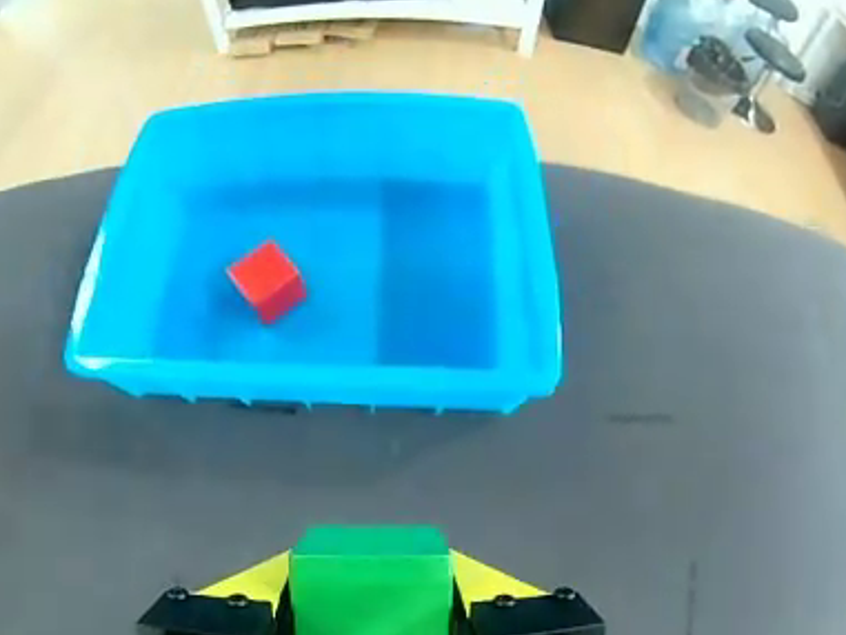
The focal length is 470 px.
**Locate a blue plastic box and estimate the distance from the camera (centimetres).**
[314, 371], 18.3 cm

**Do you have the small red cube in sight? True or false?**
True

**Where in the image do you see a small green cube, and how far from the camera (in centimetres)?**
[371, 616], 9.2 cm

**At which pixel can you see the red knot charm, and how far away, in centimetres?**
I can't spot any red knot charm.

